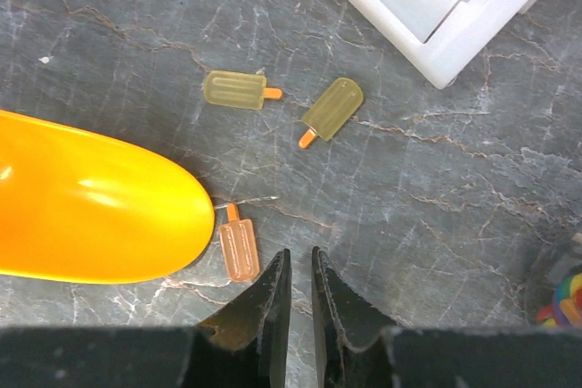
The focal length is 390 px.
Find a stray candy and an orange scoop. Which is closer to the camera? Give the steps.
Stray candy: pixel (234, 89), depth ≈ 17.1 cm
Orange scoop: pixel (61, 205), depth ≈ 14.8 cm
Comparison: 14.8 < 17.1
Answer: orange scoop
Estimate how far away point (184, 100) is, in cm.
17.6
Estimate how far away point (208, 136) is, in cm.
17.5
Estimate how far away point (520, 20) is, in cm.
16.1
